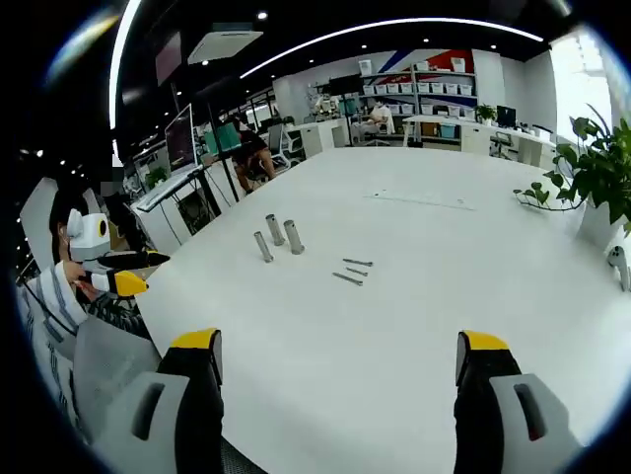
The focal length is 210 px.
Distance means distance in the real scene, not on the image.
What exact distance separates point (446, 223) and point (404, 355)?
259mm

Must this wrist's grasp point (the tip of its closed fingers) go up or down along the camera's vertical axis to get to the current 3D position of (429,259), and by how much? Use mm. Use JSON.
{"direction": "up", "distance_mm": 34}

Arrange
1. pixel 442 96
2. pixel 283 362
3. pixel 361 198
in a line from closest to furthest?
1. pixel 283 362
2. pixel 361 198
3. pixel 442 96

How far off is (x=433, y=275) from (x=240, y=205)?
67.6 centimetres

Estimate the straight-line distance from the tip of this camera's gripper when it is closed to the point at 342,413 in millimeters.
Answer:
123

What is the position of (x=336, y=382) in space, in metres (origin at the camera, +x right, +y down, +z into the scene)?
(0.008, 0.156, 0.193)

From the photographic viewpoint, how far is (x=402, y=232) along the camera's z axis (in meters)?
0.364

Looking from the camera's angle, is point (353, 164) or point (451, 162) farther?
point (353, 164)

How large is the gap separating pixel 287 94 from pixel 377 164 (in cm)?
515.0

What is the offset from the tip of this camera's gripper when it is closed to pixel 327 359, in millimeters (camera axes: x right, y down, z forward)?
(-6, 78, 93)

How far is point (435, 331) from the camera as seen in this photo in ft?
0.681

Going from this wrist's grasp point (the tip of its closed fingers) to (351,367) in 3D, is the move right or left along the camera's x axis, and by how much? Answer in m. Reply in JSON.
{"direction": "right", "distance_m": 0.021}

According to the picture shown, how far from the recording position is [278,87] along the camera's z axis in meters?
4.177

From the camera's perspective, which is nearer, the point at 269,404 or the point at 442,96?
the point at 269,404

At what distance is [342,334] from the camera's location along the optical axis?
9.52 inches

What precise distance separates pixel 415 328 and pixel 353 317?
82 mm

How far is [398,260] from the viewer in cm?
31.4

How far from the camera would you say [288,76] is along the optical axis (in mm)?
3968

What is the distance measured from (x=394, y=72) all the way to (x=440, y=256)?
4.339 m

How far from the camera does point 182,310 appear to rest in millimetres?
344

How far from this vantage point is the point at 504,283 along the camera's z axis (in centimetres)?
21.5

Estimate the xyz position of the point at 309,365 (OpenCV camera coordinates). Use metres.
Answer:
(-0.024, 0.149, 0.217)

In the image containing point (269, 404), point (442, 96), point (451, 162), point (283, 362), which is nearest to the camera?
point (269, 404)

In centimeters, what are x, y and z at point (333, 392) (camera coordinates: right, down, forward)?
(0.5, 16.4, 18.4)

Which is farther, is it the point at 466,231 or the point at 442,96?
the point at 442,96

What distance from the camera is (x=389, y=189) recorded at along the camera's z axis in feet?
1.676

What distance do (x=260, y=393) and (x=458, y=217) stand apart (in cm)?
44.0
